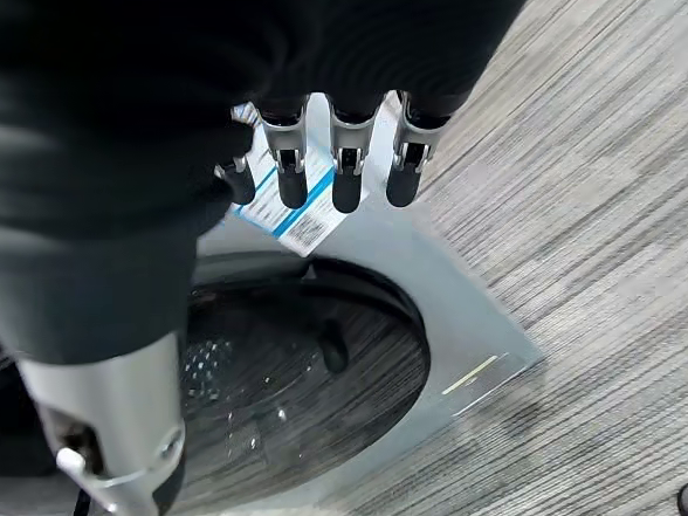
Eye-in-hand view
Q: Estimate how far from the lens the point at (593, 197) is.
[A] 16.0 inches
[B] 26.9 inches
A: [B]
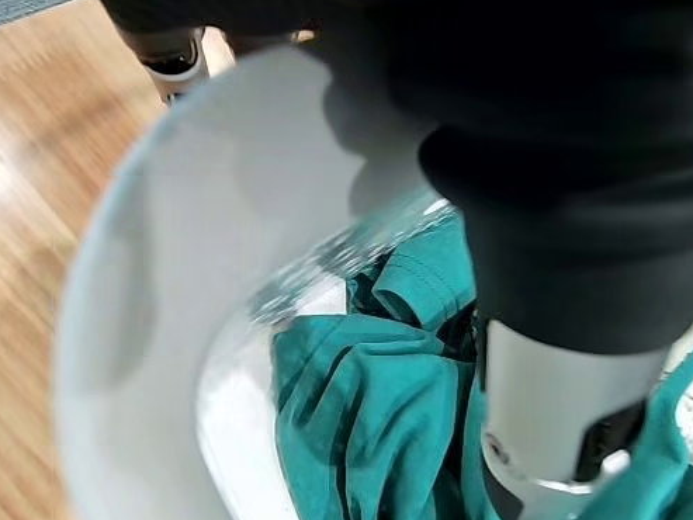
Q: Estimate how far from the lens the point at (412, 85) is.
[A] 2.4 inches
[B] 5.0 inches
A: [A]
